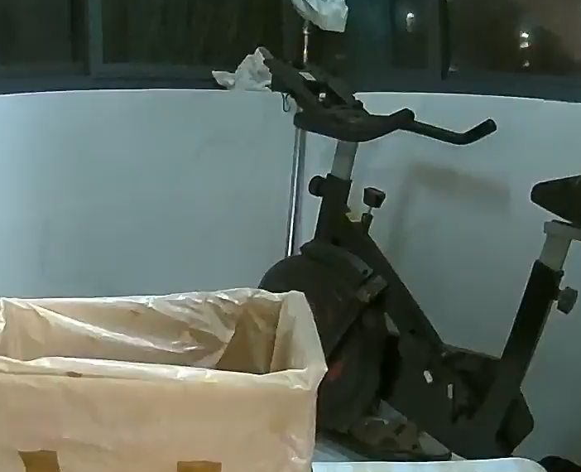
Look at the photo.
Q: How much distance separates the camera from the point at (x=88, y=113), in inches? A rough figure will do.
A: 58 in
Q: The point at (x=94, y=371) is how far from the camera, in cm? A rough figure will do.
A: 37 cm
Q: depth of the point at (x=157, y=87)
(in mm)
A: 1707 mm
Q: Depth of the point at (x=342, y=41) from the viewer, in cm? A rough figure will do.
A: 198 cm
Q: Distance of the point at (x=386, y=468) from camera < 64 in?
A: Yes
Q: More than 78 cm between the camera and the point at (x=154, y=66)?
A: Yes
